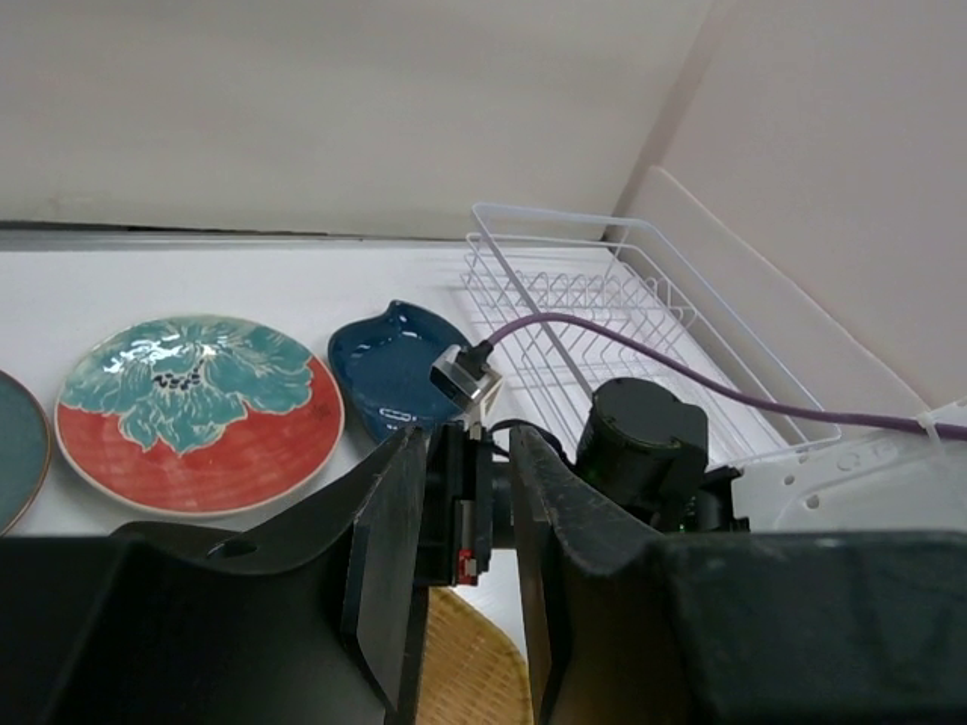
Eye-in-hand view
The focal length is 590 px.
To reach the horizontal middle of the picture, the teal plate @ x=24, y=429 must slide right.
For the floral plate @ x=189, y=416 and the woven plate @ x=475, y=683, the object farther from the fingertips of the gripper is the floral plate.
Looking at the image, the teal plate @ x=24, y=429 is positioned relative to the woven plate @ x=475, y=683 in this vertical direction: up.
